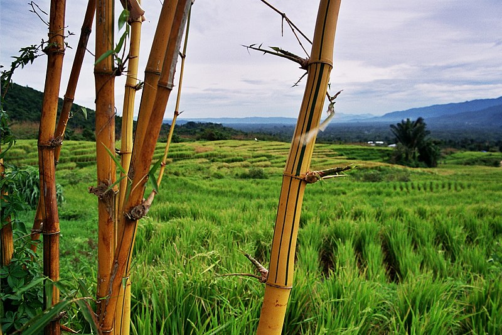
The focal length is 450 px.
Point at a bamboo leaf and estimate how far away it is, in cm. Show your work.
Pixel: (115, 159)
Endpoints: (101, 142), (125, 174)
Apparent size = sqrt((125 - 101)^2 + (174 - 142)^2) = 40 px
Physical size: about 13.9 cm
Distance from the camera = focal length * physical size / apparent size = 450 * 13.9 / 40 = 156.4 cm
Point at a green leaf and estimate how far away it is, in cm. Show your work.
Pixel: (153, 175)
Endpoints: (154, 190), (155, 161)
Apparent size = sqrt((155 - 154)^2 + (190 - 161)^2) = 29 px
Physical size: about 10.1 cm
Distance from the camera = focal length * physical size / apparent size = 450 * 10.1 / 29 = 156.7 cm
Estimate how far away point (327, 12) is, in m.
1.835
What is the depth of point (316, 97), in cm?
186.4
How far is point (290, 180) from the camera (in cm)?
193.9
